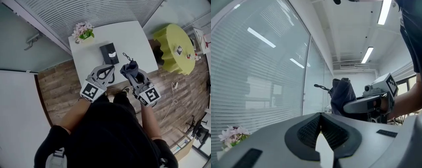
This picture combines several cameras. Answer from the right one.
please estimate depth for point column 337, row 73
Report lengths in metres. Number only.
3.87
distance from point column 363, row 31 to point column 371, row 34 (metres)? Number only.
0.30
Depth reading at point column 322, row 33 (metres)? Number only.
1.80
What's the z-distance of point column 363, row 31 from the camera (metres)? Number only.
1.51
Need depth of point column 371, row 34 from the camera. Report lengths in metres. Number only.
1.39
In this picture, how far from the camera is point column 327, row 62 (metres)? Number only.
2.40
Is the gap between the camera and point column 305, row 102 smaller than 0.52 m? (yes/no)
no
